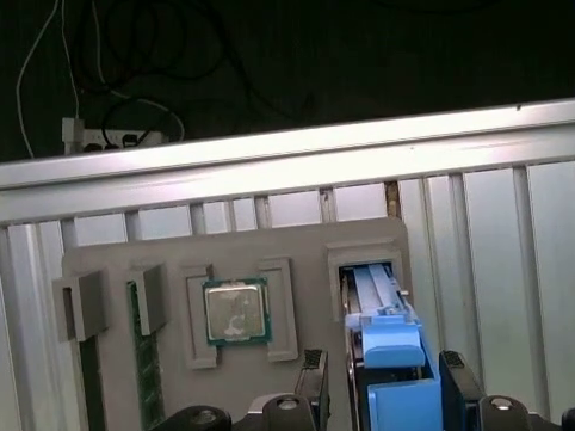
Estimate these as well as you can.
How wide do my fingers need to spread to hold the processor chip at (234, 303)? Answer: 3.4 centimeters
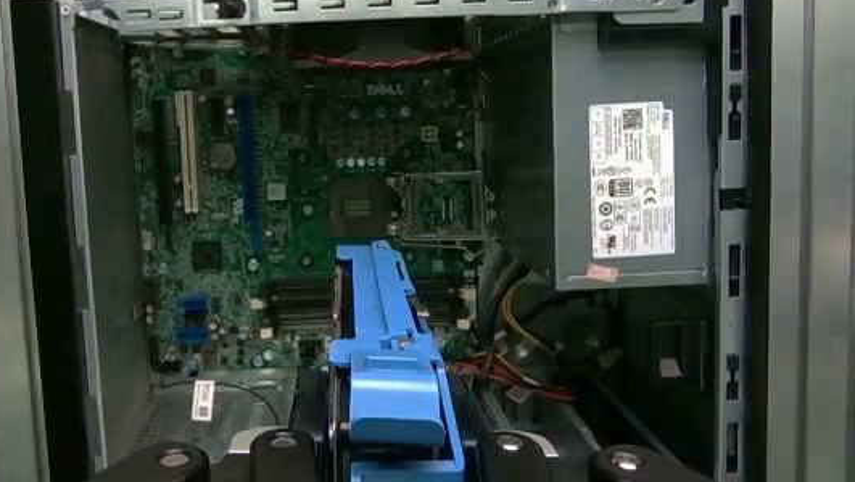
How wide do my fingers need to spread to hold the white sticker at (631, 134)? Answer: 4.2 centimeters
